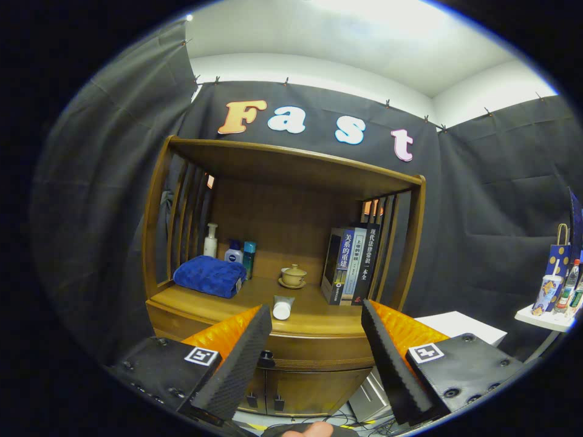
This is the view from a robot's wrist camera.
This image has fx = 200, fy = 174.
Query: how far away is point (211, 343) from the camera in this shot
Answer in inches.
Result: About 3.2 in.
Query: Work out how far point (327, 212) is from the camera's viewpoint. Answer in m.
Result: About 0.717 m.
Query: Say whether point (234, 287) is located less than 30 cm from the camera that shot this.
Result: No.
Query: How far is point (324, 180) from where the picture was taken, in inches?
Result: About 20.6 in.
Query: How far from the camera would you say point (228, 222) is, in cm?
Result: About 70.2 cm.
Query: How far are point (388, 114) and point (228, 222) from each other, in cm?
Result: About 172.8 cm.
